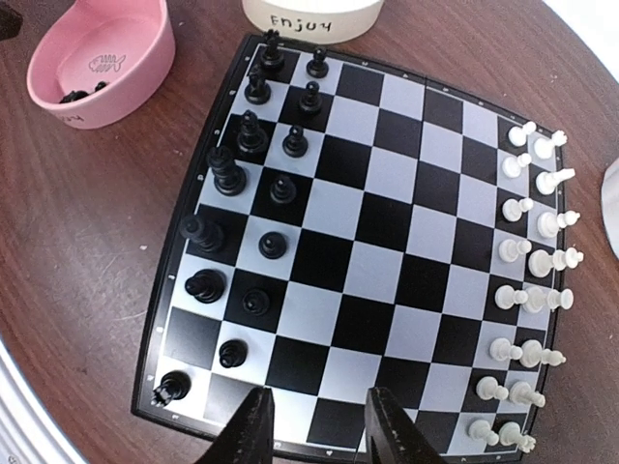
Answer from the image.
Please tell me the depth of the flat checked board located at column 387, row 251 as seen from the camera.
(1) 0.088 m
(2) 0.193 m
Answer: (2)
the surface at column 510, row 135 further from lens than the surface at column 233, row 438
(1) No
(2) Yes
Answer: (2)
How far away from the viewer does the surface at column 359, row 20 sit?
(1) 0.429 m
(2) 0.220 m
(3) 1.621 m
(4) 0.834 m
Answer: (2)
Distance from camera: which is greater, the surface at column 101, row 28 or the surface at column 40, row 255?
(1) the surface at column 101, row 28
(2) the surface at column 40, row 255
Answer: (1)
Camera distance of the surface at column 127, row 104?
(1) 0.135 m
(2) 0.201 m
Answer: (2)
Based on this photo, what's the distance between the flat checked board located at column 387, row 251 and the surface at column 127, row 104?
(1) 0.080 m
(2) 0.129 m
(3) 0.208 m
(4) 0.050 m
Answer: (3)
